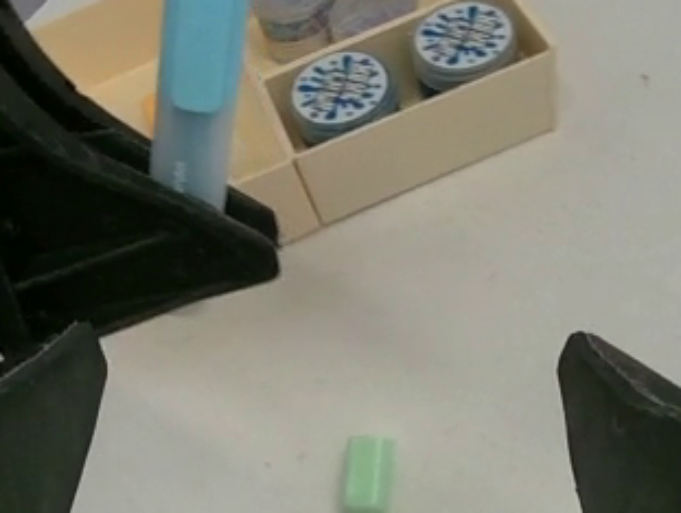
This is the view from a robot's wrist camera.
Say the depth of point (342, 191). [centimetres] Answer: 52.9 centimetres
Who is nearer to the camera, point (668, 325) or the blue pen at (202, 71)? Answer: the blue pen at (202, 71)
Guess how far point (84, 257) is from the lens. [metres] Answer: 0.258 metres
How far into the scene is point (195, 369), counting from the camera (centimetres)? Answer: 51.7 centimetres
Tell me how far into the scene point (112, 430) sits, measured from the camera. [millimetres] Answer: 507 millimetres
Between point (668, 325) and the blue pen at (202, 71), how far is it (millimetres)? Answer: 320 millimetres
